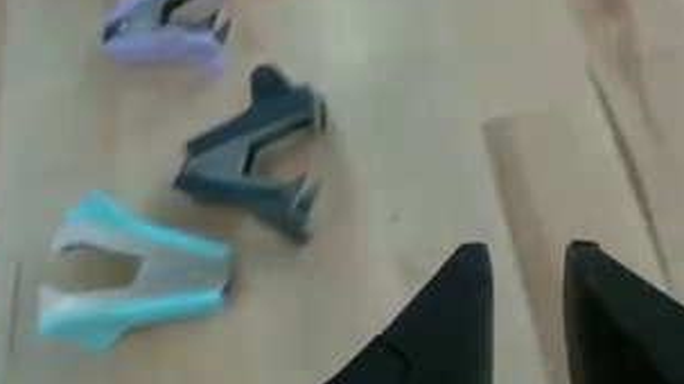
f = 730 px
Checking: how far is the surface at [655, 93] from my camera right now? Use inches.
It's 9.7in away.
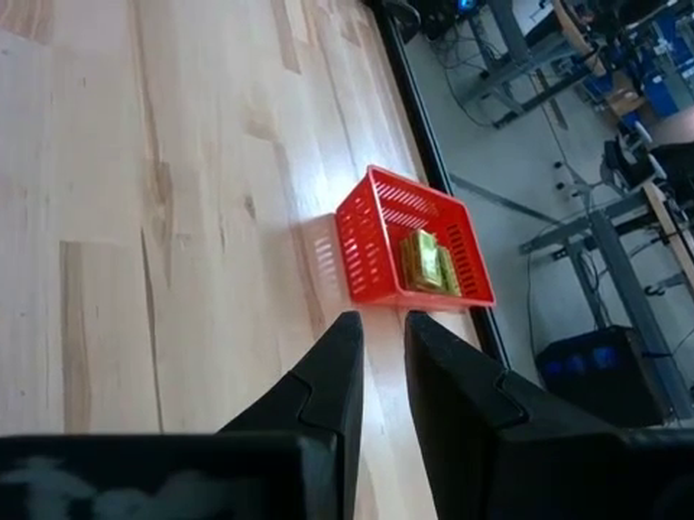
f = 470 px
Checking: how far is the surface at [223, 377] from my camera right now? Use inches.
It's 11.0in away.
